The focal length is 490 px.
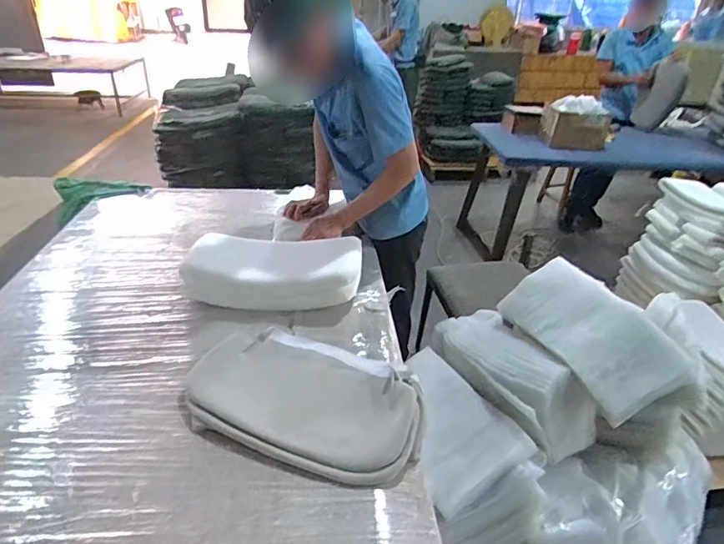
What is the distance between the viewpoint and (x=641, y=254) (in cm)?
214.3

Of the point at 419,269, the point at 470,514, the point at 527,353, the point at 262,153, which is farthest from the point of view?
the point at 262,153

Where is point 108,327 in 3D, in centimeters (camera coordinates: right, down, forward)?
(-60.1, 13.1, 116.4)

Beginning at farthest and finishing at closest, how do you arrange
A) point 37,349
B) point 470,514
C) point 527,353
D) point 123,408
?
point 527,353
point 470,514
point 37,349
point 123,408

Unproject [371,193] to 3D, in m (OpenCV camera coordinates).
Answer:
(0.028, -0.228, 1.439)

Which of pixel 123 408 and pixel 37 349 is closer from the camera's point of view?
pixel 123 408

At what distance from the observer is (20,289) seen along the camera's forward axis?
1308 millimetres

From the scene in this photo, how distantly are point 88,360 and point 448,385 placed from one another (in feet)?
3.113

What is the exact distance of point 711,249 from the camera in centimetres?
176.8

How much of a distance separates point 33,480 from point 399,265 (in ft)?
3.644

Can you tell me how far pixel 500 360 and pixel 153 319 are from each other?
3.095 ft

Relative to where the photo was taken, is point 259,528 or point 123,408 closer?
point 259,528

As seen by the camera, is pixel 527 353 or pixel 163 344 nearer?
pixel 163 344

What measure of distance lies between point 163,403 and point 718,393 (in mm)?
1625

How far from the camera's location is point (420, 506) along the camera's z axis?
0.814 metres

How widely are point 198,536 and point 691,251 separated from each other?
193.4cm

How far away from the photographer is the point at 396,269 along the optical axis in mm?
1624

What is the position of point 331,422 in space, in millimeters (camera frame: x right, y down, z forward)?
(-56, 279, 910)

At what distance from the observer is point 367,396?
95.9 centimetres

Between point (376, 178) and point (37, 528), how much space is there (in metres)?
1.060

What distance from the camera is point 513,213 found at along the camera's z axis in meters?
2.744

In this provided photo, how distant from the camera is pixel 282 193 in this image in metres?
1.900

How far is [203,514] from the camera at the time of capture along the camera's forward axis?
763 mm
